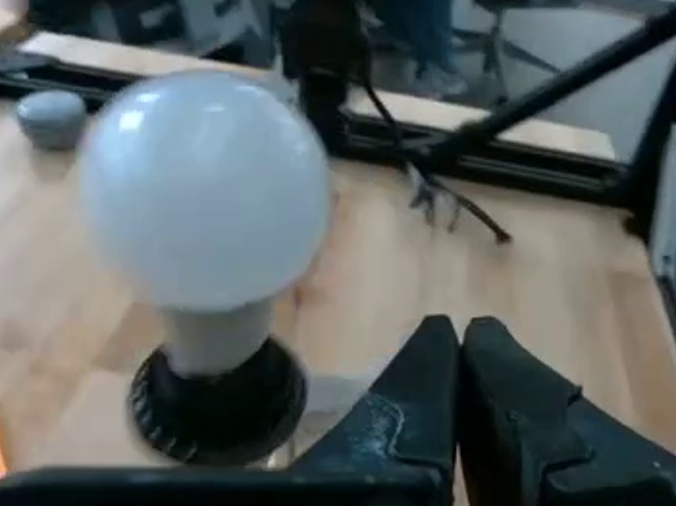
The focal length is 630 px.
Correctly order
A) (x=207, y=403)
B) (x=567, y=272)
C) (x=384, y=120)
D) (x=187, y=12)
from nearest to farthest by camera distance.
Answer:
1. (x=207, y=403)
2. (x=567, y=272)
3. (x=384, y=120)
4. (x=187, y=12)

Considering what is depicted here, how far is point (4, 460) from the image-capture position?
39.6 cm

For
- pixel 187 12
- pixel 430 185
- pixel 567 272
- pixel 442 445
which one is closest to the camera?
pixel 442 445

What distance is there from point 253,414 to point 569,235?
0.492 meters

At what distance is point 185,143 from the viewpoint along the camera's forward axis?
13.8 cm

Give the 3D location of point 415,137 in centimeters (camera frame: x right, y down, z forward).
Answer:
(9.0, -13.3, 71.0)

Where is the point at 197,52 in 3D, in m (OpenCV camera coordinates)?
(-0.353, -0.511, 1.619)

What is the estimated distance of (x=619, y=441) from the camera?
0.061 metres

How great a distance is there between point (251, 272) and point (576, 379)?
1.314 ft

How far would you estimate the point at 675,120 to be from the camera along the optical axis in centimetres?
58.8

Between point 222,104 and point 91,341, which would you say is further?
point 91,341

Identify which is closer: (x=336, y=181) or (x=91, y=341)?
(x=91, y=341)

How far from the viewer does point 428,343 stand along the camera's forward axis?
0.090m

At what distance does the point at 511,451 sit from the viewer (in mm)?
67

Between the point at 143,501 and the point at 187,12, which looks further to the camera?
the point at 187,12

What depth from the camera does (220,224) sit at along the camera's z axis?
0.140m

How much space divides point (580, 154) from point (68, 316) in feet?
1.827

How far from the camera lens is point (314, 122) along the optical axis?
684 mm

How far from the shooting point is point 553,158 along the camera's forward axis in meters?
0.695

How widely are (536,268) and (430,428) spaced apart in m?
0.542

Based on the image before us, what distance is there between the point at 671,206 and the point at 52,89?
26.36 inches

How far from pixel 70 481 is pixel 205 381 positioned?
17.2 cm

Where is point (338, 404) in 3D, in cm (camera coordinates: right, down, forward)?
(0.1, 10.6, 44.1)
